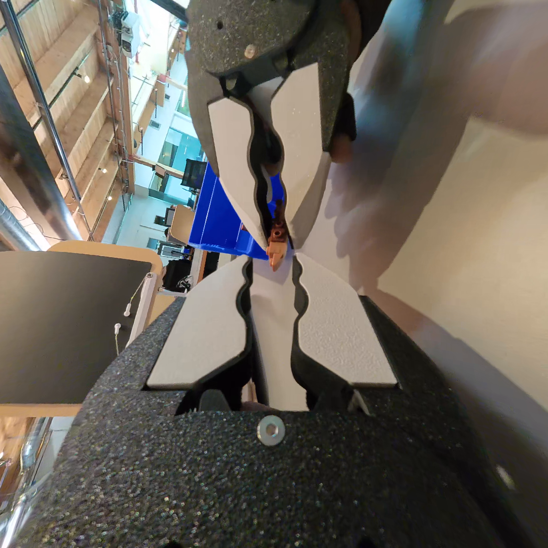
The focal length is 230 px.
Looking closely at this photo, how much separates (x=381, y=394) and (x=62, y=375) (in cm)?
56.2

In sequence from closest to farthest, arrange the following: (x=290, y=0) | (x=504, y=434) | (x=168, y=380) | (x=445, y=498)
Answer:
(x=445, y=498) → (x=168, y=380) → (x=504, y=434) → (x=290, y=0)

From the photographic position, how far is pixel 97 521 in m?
0.038

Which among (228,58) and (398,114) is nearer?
(228,58)

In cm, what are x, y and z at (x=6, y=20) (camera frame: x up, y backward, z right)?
(270.2, -244.7, -285.0)

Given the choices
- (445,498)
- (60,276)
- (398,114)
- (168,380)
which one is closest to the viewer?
(445,498)

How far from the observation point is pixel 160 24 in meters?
4.901

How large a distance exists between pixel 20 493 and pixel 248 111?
7.413m

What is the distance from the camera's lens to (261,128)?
0.138 meters

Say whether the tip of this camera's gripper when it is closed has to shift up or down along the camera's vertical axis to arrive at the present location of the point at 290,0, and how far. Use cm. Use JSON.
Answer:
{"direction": "up", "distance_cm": 11.8}

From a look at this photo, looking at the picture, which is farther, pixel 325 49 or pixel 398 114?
pixel 398 114

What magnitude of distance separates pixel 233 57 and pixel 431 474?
17.8 cm

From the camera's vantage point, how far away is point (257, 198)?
0.139 metres

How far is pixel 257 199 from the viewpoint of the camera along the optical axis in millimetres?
139

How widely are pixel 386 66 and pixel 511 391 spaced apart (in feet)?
0.796

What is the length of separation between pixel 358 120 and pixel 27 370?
634 millimetres

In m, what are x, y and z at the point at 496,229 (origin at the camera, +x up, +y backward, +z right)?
(0.020, -0.102, 0.099)

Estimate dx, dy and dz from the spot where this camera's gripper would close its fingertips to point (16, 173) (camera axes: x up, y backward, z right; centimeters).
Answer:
(111.4, -241.6, -286.8)

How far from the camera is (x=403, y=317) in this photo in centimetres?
13.2

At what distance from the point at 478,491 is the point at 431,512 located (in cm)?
1.4

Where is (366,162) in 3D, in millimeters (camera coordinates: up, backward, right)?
(92, -190, 76)

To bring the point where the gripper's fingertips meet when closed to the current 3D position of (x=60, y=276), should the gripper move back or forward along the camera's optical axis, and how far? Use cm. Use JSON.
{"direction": "forward", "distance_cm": 33.8}

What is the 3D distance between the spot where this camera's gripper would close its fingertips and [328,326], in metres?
0.072

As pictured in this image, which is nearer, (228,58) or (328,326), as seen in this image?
(328,326)

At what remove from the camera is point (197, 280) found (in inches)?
71.33

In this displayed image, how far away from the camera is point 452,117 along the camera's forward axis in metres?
0.131

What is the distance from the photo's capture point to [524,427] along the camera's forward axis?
8.2 cm
